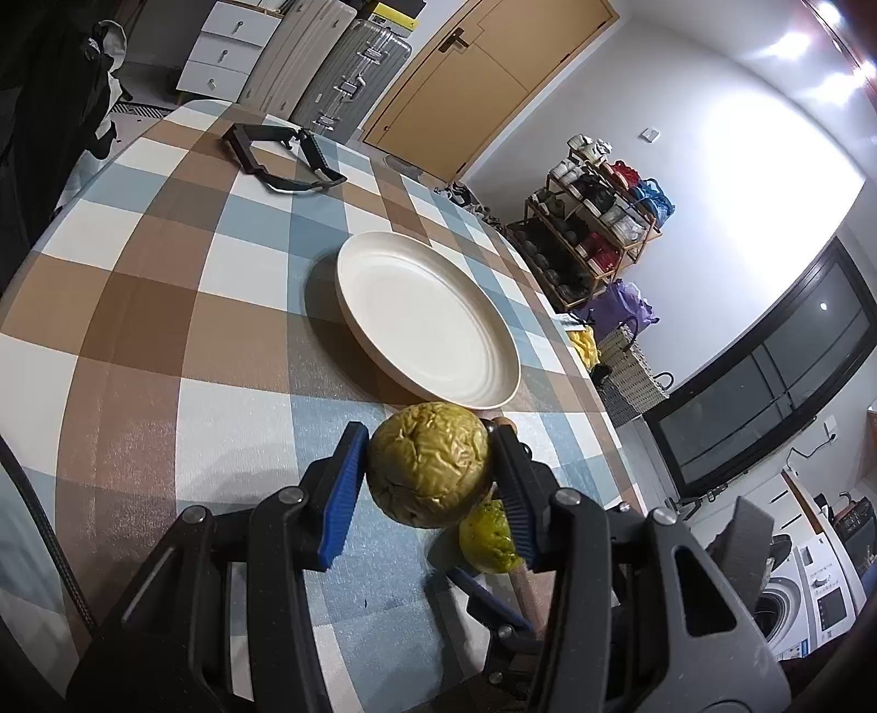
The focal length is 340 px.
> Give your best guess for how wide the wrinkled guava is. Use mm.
42 mm
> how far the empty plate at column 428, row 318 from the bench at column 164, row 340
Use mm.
225 mm
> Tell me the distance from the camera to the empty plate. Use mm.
315 mm
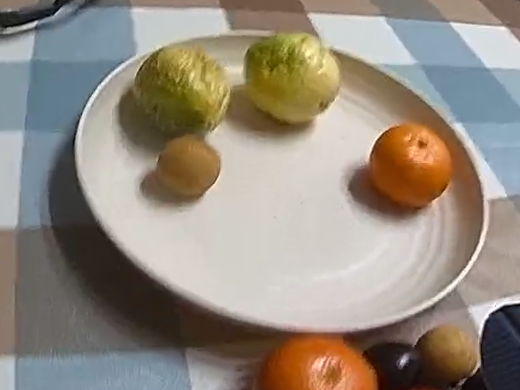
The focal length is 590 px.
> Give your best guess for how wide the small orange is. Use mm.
44 mm
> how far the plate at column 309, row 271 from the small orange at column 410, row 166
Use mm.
72 mm
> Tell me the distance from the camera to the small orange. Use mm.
274 mm
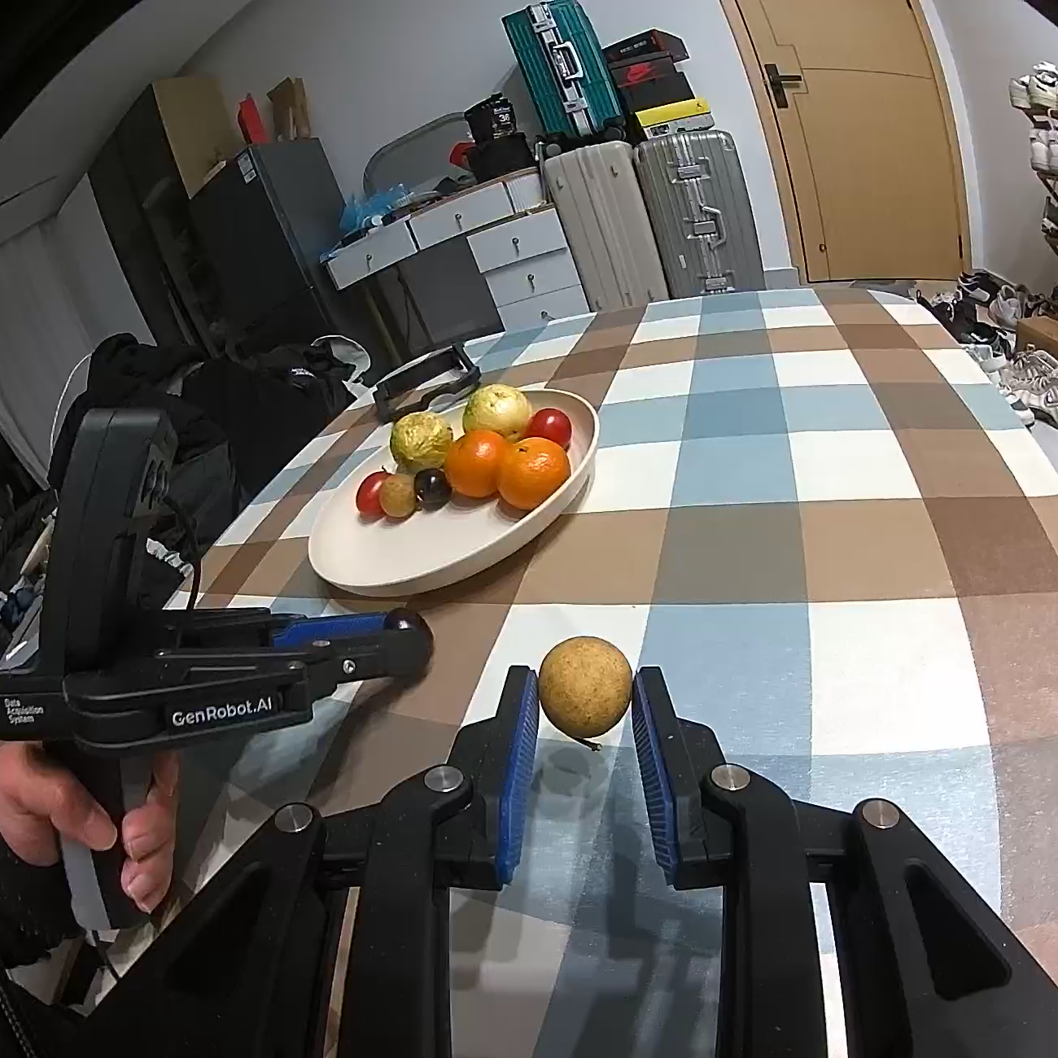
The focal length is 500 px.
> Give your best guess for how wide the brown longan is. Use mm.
25 mm
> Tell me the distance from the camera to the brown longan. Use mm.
116 mm
